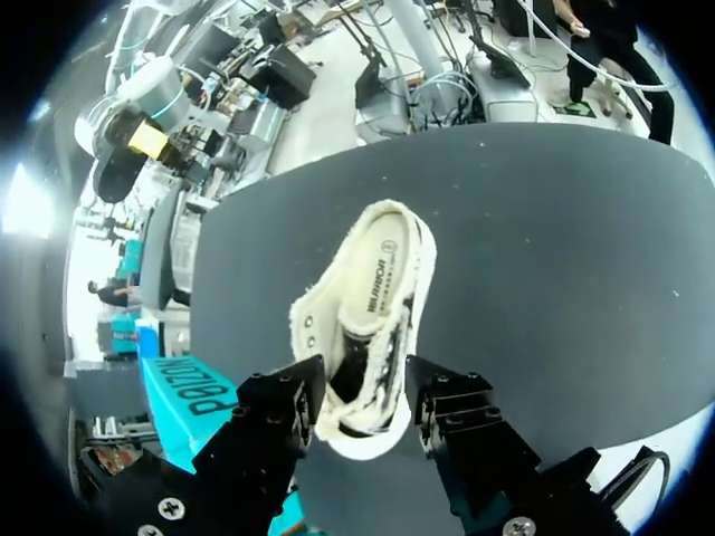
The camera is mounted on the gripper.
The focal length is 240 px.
At what distance from the camera does the point at (217, 239) appear, in centimeters? Roughly is fine.
Answer:
The point at (217, 239) appears at a camera distance of 46 cm.
At what distance from the camera does the point at (527, 198) appear, in centimeters? Roughly is fine.
Answer:
The point at (527, 198) appears at a camera distance of 18 cm.
At what distance from the camera does the point at (343, 128) appear, in centimeters? Roughly is fine.
Answer:
The point at (343, 128) appears at a camera distance of 136 cm.
